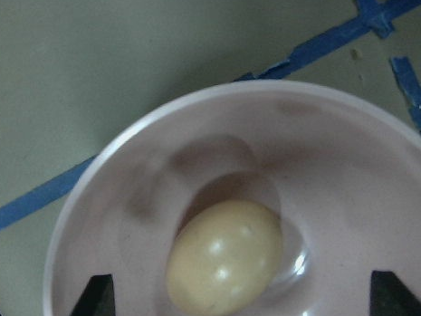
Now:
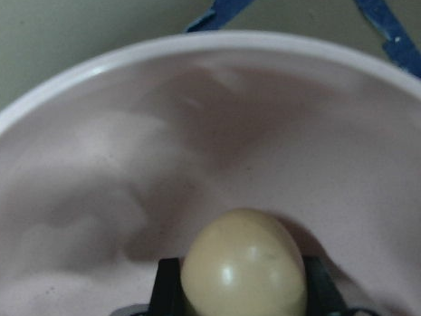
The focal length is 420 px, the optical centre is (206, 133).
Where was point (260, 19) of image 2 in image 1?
[322, 72]
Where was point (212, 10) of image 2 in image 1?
[288, 59]
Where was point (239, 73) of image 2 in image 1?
[301, 109]
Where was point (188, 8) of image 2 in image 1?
[271, 55]
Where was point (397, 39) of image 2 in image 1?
[420, 106]
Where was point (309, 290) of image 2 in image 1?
on the gripper
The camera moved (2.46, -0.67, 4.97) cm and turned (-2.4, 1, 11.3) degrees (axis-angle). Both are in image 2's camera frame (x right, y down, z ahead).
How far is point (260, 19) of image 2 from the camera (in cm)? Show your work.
Same point in image 1: (322, 72)
Lens distortion: small
Without the rotation = (322, 72) rotated by (2.4, -1, -11.3) degrees = (299, 33)
Disparity in x = 299 − 260 = 39 px
Pixels from centre = 299 − 206 = 93 px
Depth = (focal length × move right − pixels from centre × move ahead) / disparity = (420 × 2.46 − 93 × 4.97) / 39 = (1033.2 − 462.21) / 39 = 570.99 / 39 = 14.6 cm
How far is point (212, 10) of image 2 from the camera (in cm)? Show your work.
Same point in image 1: (288, 59)
Lens distortion: small
Without the rotation = (288, 59) rotated by (2.4, -1, -11.3) degrees = (263, 27)
Disparity in x = 263 − 212 = 51 px
Pixels from centre = 263 − 206 = 57 px
Depth = (focal length × move right − pixels from centre × move ahead) / disparity = (420 × 2.46 − 57 × 4.97) / 51 = (1033.2 − 283.29) / 51 = 749.91 / 51 = 14.7 cm
